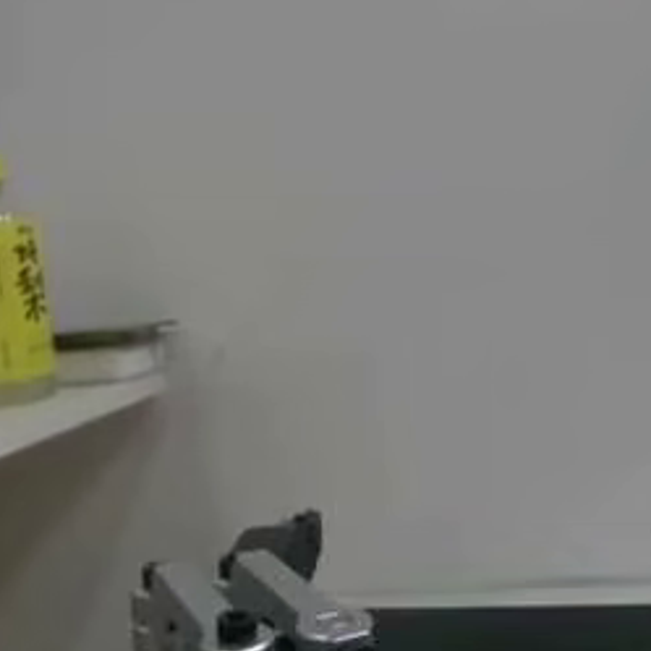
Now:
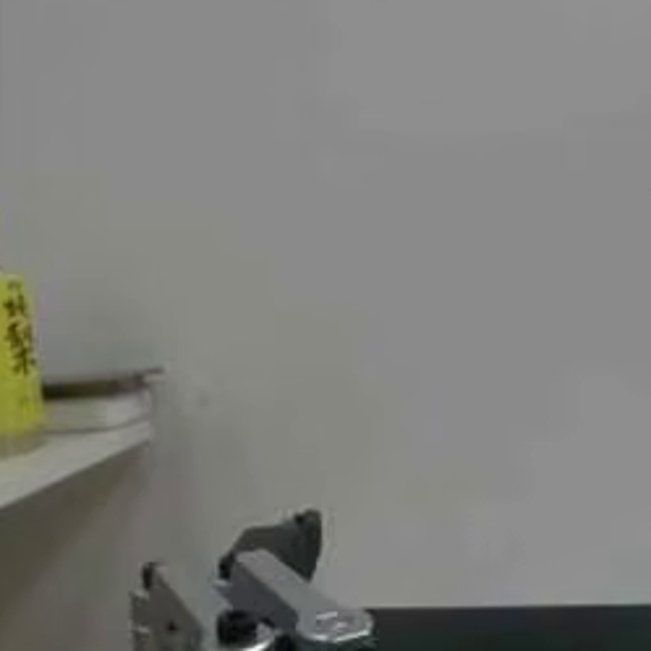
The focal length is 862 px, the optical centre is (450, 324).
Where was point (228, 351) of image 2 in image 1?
[241, 305]
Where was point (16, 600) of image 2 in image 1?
[27, 554]
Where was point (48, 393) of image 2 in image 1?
[59, 342]
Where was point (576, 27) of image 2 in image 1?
out of view
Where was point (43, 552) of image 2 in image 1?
[53, 507]
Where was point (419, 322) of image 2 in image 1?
[436, 277]
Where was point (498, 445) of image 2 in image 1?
[514, 402]
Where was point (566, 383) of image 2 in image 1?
[584, 339]
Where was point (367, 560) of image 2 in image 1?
[380, 518]
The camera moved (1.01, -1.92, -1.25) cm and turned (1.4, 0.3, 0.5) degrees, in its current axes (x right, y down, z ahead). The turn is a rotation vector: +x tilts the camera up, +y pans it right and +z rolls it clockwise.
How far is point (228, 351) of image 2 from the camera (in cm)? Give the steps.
In image 1: (241, 305)
Lens distortion: small
Corrected for the turn = (241, 305) rotated by (-1.4, -0.3, -0.5) degrees = (236, 328)
Parallax in y = 328 − 351 = -23 px
Pixels from centre = 328 − 324 = 4 px
Depth = (focal length × move down − pixels from centre × move ahead) ÷ parallax = (862 × (-1.92) − 4 × (-1.25)) ÷ (-23) = (-1655.04 − (-5)) ÷ (-23) = -1650.04 ÷ (-23) = 71.7 cm
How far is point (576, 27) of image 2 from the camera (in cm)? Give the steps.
In image 1: out of view, so can't triangulate
Depth ≈ 67.0 cm
